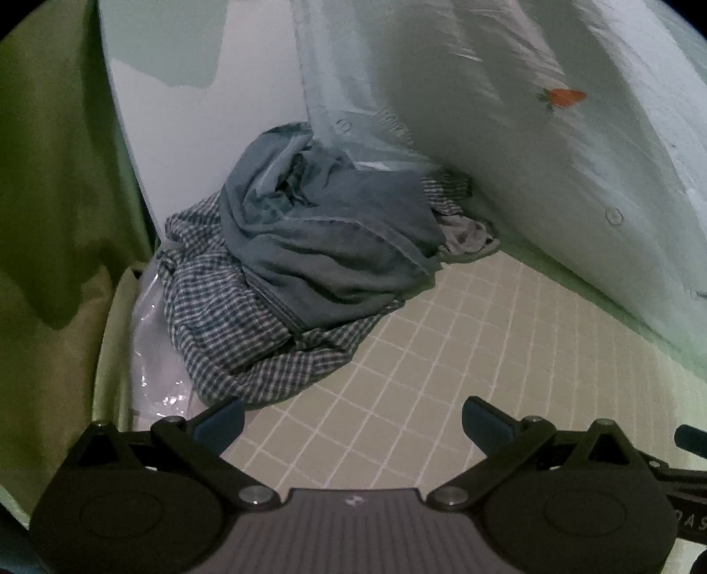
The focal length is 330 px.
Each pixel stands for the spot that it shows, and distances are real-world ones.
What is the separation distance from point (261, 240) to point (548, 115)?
43.7cm

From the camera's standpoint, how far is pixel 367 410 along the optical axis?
0.34 m

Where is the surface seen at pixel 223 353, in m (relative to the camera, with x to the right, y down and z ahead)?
(-0.150, 0.039, 0.357)

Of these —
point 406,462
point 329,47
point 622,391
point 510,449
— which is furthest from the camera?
point 329,47

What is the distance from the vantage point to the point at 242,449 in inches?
12.12

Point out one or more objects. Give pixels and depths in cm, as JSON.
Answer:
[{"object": "blue-and-white checked shirt", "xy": [234, 327], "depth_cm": 36.9}, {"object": "white panel", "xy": [212, 115], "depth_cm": 41.9}, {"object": "blue denim garment", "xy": [327, 247], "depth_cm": 41.5}]

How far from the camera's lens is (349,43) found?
17.47 inches

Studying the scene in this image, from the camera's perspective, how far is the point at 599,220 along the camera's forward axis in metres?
0.38

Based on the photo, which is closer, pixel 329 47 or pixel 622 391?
pixel 622 391

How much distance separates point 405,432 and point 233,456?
181 mm

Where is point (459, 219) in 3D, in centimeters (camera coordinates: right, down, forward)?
(18.7, -17.8, 55.1)

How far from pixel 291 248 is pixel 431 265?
19.6 centimetres

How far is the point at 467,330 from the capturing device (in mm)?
427

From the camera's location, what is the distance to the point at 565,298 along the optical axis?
1.578 feet

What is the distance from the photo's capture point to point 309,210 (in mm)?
459

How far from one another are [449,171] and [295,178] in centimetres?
29.2

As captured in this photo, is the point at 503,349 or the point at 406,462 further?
the point at 503,349

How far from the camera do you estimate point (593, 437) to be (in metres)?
0.07
